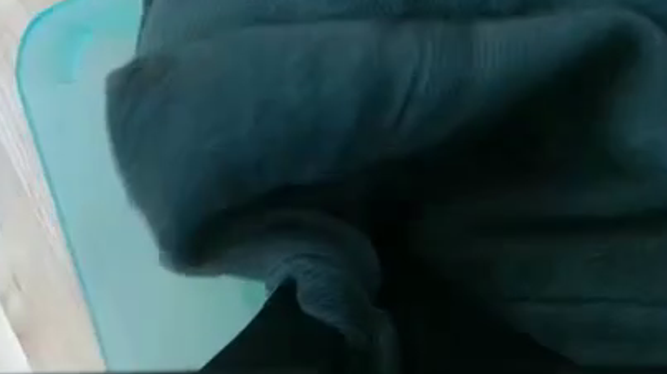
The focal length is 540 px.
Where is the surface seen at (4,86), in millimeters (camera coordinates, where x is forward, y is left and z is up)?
(232, 151, 46)

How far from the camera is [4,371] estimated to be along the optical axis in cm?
26.1

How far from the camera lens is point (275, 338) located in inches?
2.59

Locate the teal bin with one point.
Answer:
[93, 189]

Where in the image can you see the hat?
[490, 105]

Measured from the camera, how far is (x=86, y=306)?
234 mm

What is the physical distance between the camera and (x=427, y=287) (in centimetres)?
8.3

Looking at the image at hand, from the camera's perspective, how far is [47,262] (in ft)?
0.790

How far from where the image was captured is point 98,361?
241 millimetres

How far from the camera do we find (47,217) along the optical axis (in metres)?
0.236

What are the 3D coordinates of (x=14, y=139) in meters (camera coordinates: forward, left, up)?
(0.235, 0.147, 0.022)

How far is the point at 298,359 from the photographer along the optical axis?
2.42 inches
